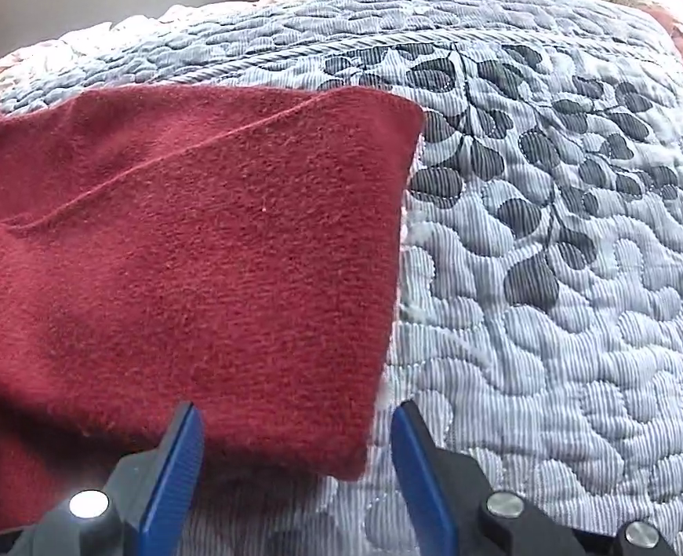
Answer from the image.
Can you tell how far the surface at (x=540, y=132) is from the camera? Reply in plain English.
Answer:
From where the picture was taken, the surface at (x=540, y=132) is about 22.5cm away.
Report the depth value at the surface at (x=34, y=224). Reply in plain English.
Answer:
The camera sees the surface at (x=34, y=224) at a depth of 20.9cm.
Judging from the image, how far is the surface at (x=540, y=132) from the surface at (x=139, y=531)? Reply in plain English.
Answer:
The surface at (x=540, y=132) and the surface at (x=139, y=531) sit about 23.9cm from each other.
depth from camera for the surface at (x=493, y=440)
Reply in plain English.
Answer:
From where the picture was taken, the surface at (x=493, y=440) is about 14.9cm away.
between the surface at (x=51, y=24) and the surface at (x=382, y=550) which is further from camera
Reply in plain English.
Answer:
When the surface at (x=51, y=24) and the surface at (x=382, y=550) are compared by camera distance, the farther is the surface at (x=51, y=24).
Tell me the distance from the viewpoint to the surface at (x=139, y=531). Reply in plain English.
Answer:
The camera sees the surface at (x=139, y=531) at a depth of 6.9cm.
